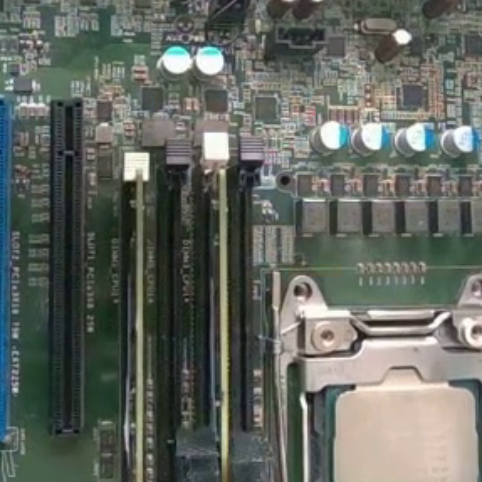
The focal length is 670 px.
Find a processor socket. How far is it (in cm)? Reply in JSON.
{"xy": [410, 440], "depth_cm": 18.9}
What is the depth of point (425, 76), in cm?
20.3
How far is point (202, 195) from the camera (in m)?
0.187
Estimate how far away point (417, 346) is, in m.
0.192
